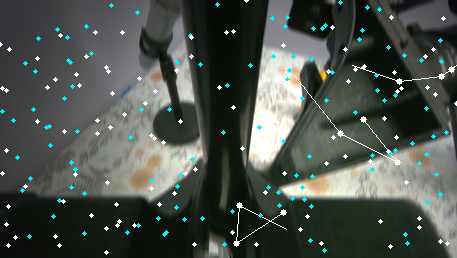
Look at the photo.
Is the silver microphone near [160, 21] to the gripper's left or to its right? left
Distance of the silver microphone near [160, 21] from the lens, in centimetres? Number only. 28.0
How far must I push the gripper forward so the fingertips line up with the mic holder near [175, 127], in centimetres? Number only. 22.8
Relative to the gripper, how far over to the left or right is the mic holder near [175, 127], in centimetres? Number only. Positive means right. -10.8
